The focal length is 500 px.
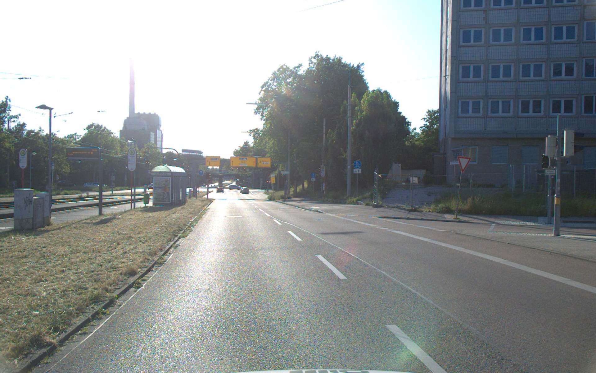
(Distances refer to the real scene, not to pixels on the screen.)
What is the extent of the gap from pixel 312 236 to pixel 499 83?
97.7ft

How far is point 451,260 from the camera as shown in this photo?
33.2 ft

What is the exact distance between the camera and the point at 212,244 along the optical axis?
1323cm

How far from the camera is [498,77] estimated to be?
1584 inches

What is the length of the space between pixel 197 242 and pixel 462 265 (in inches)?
281

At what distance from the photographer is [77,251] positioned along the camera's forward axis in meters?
11.5

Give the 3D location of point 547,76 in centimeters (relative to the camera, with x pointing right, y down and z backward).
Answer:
(1918, -799, -3928)

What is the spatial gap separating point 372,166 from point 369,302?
36.5 metres

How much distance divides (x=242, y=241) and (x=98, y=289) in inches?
269

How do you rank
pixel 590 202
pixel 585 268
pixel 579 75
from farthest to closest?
pixel 579 75 > pixel 590 202 > pixel 585 268

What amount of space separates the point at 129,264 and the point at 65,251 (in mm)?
3220

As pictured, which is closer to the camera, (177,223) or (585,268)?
(585,268)

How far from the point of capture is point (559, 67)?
39307mm

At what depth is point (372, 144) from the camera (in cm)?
4267

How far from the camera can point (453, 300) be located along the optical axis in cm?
670

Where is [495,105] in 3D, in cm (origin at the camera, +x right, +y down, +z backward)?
(1525, -588, -3960)

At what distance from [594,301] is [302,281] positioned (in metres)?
4.10

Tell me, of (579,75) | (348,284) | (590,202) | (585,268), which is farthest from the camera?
(579,75)

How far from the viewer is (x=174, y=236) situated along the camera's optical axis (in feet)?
47.9

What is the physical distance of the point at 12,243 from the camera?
13.5m

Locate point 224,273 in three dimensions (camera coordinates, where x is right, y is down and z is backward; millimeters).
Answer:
(-1389, 1520, -8865)

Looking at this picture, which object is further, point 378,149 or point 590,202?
point 378,149

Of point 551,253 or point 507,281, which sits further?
point 551,253
